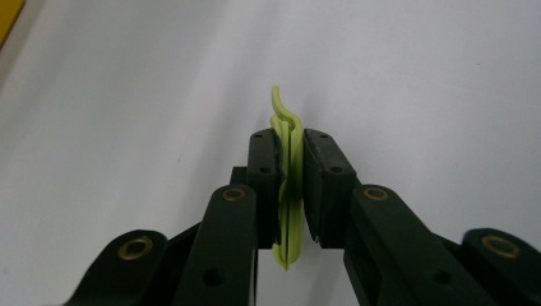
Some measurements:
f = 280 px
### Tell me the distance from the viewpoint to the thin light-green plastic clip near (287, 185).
99 mm

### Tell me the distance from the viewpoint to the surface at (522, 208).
109 mm

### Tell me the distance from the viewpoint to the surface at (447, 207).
113 mm

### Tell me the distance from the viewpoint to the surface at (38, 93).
156 mm

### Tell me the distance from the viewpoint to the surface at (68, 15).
163 mm

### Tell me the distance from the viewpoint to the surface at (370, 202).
69 mm

